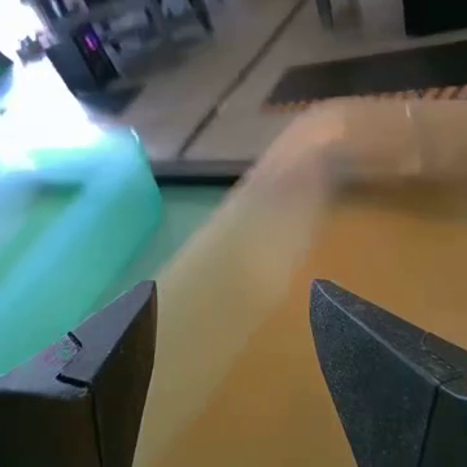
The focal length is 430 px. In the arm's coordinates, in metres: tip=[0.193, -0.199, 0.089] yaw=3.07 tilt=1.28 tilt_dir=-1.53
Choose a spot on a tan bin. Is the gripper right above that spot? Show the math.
Tan bin: at (414, 260)
Where the gripper would land: (318, 456)
Error right in the image ≈ 0.066 m
Error up in the image ≈ 0.082 m
Image right, in the arm's axes = (cos(yaw), sin(yaw)) = (cos(3.07), sin(3.07)) = (-0.997, 0.072)
Image up, in the arm's axes = (-sin(yaw), cos(yaw)) = (-0.072, -0.997)
Move = error right × image right + error up × image up = 0.066 × (-0.997, 0.072) + 0.082 × (-0.072, -0.997) = (-0.072, -0.077) m
New position = tip + move = (0.193, -0.199) + (-0.072, -0.077) = (0.121, -0.276) m
Length of the move = √((-0.072)² + (-0.077)²) = 0.105 m
Lined up (within 0.02 m)? 0.105 ≥ 0.02, so no
